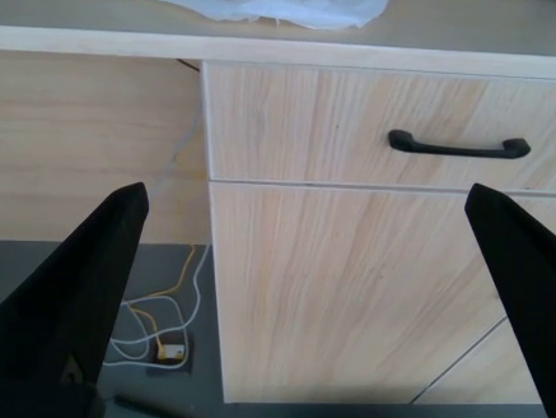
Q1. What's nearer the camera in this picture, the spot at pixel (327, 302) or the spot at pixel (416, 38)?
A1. The spot at pixel (416, 38) sits closer.

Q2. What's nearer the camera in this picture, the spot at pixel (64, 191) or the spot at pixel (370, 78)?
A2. The spot at pixel (370, 78) sits closer.

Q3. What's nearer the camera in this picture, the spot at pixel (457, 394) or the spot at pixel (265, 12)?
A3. The spot at pixel (265, 12) sits closer.

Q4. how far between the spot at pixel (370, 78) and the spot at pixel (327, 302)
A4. Around 36.8 centimeters.

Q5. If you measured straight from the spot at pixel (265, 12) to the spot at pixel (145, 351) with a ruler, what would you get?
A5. Just about 102.2 centimeters.

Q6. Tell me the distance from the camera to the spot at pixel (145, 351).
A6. Roughly 111.9 centimeters from the viewpoint.

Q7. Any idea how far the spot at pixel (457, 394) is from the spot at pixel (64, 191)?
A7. My estimate is 109.6 centimeters.

